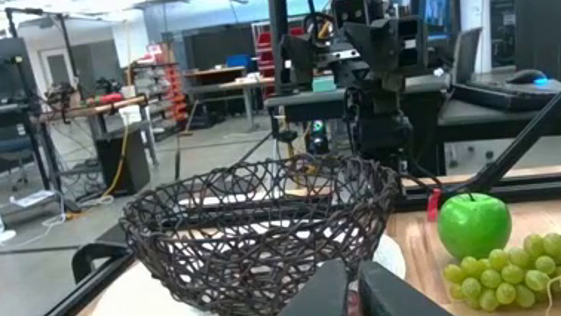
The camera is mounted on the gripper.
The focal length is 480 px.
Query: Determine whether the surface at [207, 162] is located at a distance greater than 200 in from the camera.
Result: No
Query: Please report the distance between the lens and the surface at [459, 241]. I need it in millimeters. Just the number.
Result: 420
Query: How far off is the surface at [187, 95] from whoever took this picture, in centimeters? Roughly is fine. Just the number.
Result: 456
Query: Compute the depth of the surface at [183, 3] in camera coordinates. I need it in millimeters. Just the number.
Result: 4683
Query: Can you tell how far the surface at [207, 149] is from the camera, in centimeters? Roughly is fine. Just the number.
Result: 399
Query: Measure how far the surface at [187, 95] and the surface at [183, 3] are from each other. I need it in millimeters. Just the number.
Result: 879
